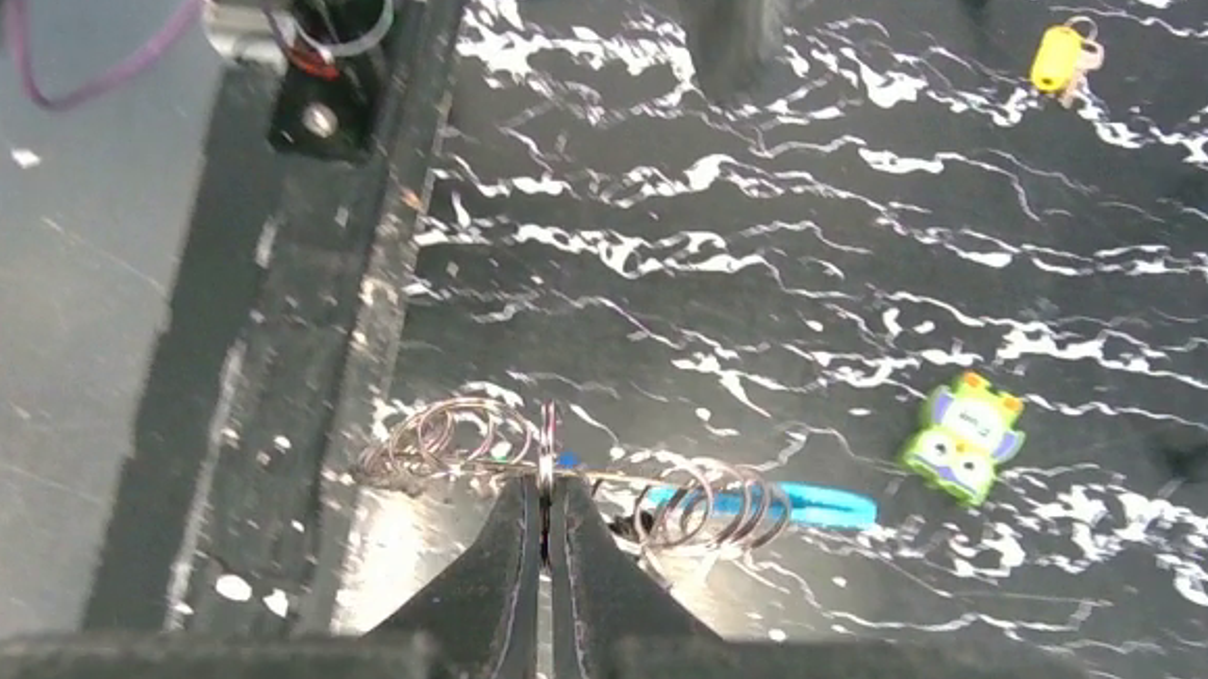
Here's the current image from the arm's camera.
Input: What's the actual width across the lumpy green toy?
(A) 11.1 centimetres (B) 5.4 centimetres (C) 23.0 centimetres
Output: B
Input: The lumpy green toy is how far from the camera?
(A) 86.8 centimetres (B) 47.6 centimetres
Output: B
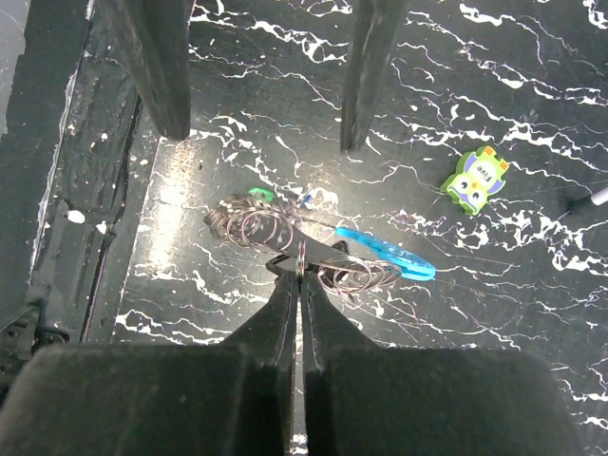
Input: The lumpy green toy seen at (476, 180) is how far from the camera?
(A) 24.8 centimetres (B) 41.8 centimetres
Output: B
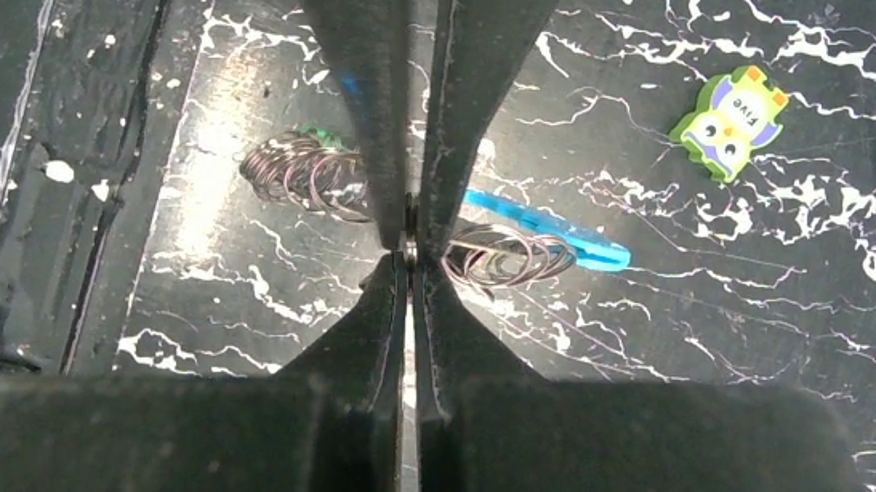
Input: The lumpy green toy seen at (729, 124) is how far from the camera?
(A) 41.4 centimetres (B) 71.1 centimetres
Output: A
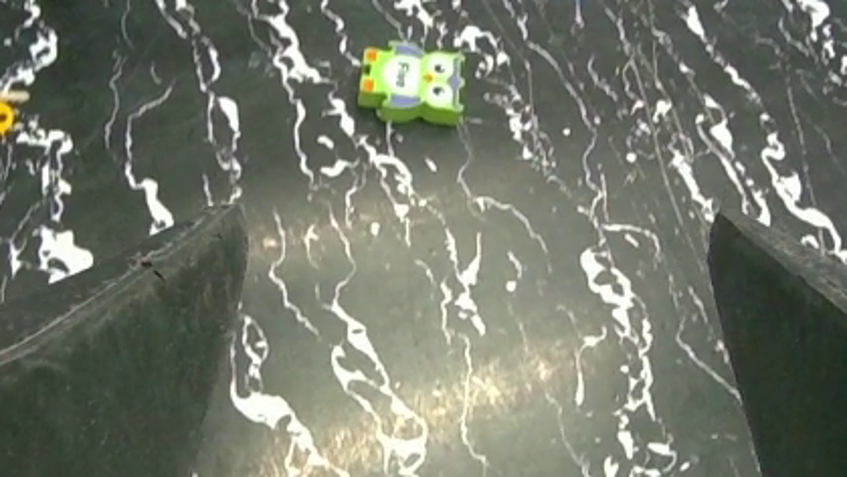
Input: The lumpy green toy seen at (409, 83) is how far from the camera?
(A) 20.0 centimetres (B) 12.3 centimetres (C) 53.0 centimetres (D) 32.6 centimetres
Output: C
